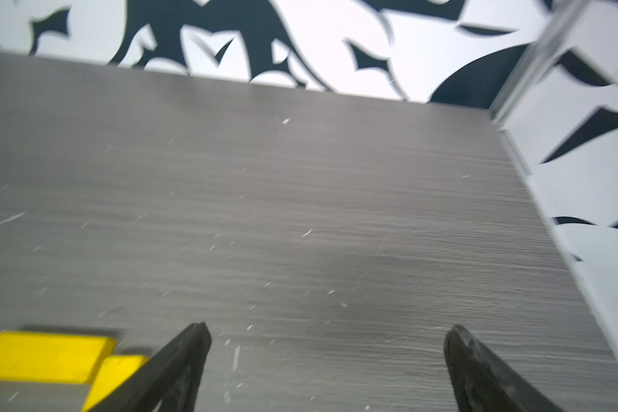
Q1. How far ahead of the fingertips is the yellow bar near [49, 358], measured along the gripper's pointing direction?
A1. I'd say 0.06m.

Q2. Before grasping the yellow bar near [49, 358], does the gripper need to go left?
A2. Yes.

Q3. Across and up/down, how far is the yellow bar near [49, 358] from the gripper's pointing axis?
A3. Go 0.24m to the left and 0.12m down.

